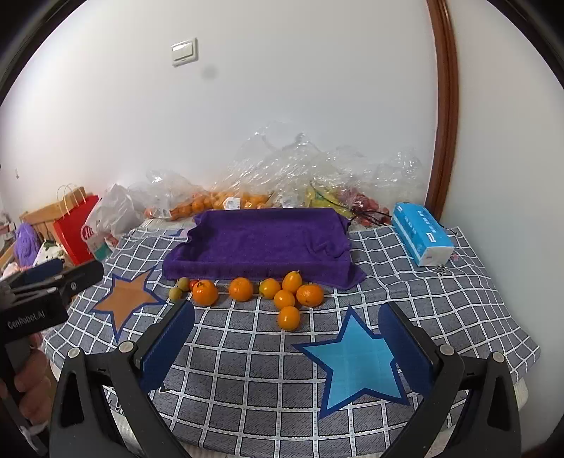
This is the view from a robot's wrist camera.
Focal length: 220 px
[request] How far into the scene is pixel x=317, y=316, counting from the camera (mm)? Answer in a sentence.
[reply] The depth of pixel x=317, y=316 is 316 mm.
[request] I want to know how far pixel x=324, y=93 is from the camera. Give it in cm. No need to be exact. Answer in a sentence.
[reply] The depth of pixel x=324, y=93 is 50 cm.
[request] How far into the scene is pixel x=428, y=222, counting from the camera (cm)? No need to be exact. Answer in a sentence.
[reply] The distance from the camera to pixel x=428, y=222 is 40 cm.
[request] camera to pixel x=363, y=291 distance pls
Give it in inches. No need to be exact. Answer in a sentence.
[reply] In camera coordinates, pixel x=363, y=291 has a depth of 14 in.
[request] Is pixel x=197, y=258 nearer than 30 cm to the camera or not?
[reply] No
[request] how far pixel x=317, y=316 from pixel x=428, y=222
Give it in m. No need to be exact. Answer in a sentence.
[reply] Pixel x=428, y=222 lies at a distance from pixel x=317, y=316 of about 0.31 m.
